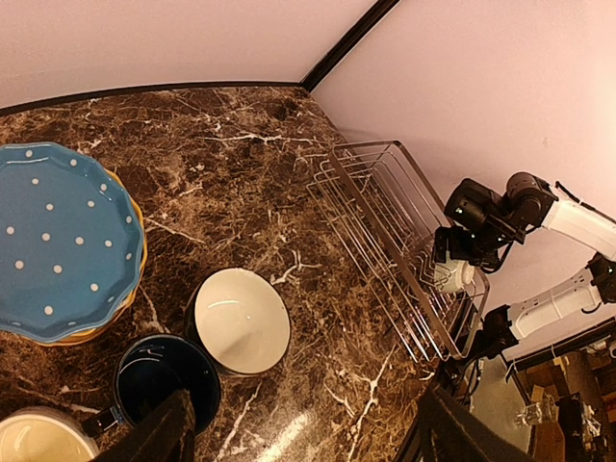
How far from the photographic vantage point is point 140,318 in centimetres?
31.1

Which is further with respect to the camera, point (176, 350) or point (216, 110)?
point (216, 110)

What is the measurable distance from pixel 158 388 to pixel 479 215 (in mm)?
490

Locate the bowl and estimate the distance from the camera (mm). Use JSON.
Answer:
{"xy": [241, 320], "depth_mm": 359}

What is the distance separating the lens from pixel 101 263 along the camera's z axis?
0.857 ft

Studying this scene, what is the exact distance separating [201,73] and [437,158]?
0.575m

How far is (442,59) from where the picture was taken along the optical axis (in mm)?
663

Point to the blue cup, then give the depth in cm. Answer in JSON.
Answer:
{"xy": [164, 380], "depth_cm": 28.2}

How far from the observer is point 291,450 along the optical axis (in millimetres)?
332

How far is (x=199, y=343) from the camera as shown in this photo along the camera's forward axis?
0.283 m

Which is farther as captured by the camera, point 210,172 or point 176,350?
point 210,172

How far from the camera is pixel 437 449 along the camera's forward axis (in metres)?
0.076

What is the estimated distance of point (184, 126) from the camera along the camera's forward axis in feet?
1.590

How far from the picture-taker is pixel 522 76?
567mm

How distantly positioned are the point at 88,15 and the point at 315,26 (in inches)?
19.56

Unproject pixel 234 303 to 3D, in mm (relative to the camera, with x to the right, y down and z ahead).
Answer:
(-73, 79, 357)

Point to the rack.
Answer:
(385, 221)

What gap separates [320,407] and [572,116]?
765mm

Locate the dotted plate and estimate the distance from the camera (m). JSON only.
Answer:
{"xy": [58, 241], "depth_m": 0.239}

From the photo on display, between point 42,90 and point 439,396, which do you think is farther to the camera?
point 42,90

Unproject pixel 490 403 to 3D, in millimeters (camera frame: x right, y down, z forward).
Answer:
(465, 418, 639)
